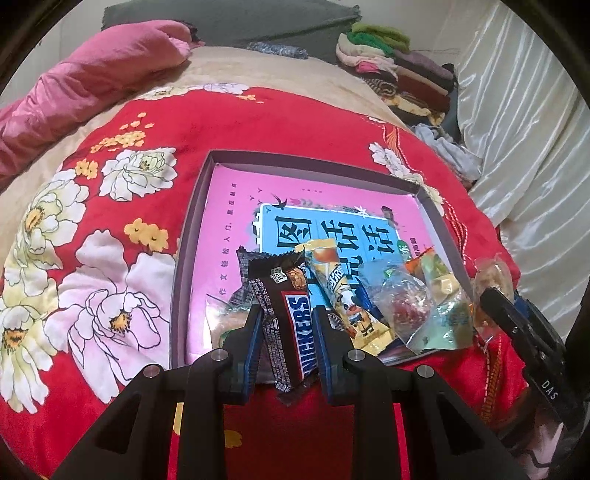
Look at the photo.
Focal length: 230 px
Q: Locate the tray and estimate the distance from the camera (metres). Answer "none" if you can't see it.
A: (186,259), 0.167 m
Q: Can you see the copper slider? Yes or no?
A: no
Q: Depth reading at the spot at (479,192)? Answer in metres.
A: 1.012
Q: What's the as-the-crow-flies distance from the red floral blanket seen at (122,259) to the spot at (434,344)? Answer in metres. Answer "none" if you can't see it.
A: 0.282
